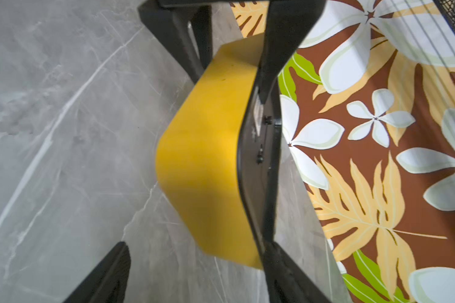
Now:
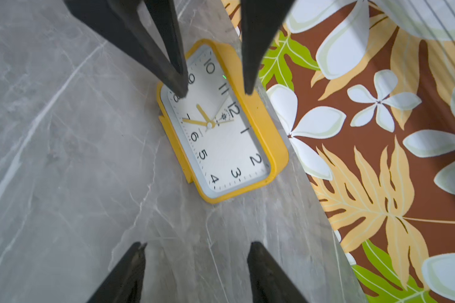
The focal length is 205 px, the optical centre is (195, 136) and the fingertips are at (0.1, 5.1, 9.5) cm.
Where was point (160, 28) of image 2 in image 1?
[197, 38]
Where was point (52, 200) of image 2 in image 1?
[76, 176]
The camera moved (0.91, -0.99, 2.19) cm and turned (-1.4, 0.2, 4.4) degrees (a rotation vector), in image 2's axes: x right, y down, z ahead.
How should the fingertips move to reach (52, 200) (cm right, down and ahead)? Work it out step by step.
Match in image 1: (76, 176)
Lens distortion: small
Without the rotation = (76, 176) rotated by (1.4, -0.2, -4.4) degrees = (79, 180)
Shift in x = 79 − 52 = 27 px
Pixels from centre = 79 − 195 = -116 px
Depth = (focal length × move right − pixels from centre × move ahead) ÷ shift = (205 × 0.91 − (-116) × 2.19) ÷ 27 = (186.55 − (-254.04)) ÷ 27 = 440.59 ÷ 27 = 16.3 cm
Right of the camera ≈ -11.4 cm
Down from the camera ≈ 4.8 cm
From the fingertips = (right, down, depth) − fingertips = (-11.4, 4.8, 16.3) − (0.1, 5.1, 9.5) = (-11.5, -0.3, 6.8) cm
Between the fingers? no
